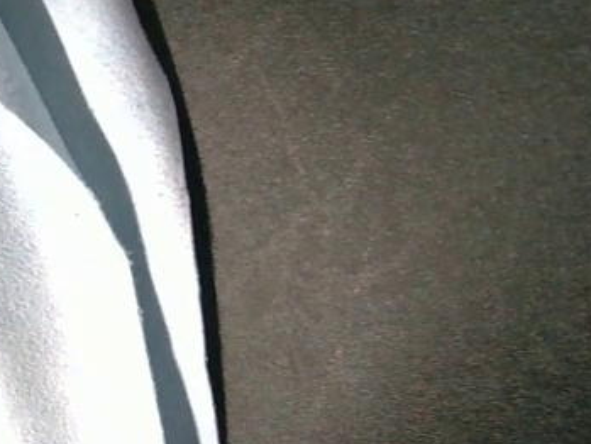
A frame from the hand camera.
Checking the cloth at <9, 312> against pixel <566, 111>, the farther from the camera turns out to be the cloth at <9, 312>.
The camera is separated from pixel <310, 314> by 9.1 centimeters.
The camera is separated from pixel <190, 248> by 9.4 centimeters.
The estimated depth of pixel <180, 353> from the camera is 9.8 centimeters.
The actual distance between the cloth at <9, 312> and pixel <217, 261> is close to 3.7 centimeters.
